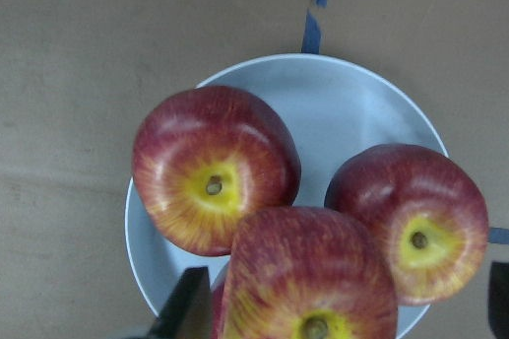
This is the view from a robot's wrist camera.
How far laterally do the gripper fingers have to travel to be aligned with the dark red apple near x=309, y=277? No need to be exact.

Left 13 millimeters

In this picture, how far from the camera is the dark red apple near x=309, y=277? No need to be exact.

144 millimeters

